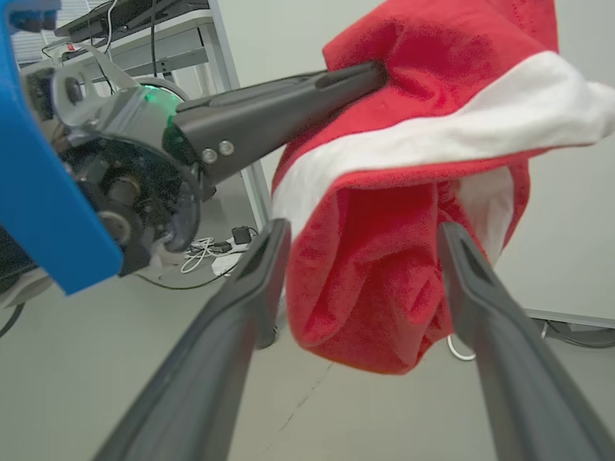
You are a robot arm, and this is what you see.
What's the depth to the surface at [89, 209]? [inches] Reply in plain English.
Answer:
The camera sees the surface at [89, 209] at a depth of 4.0 inches.
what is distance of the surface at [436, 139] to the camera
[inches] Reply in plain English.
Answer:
The camera is separated from the surface at [436, 139] by 3.7 inches.
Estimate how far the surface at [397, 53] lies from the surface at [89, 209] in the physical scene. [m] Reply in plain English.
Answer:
Taking depth into account, the surface at [89, 209] and the surface at [397, 53] are 0.106 metres apart.
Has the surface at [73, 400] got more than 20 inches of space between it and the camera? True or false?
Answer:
true
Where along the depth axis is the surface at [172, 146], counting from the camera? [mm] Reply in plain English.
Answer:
From where the picture was taken, the surface at [172, 146] is about 117 millimetres away.
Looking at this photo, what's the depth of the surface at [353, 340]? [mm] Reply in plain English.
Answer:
Measured from the camera, the surface at [353, 340] is 136 millimetres away.
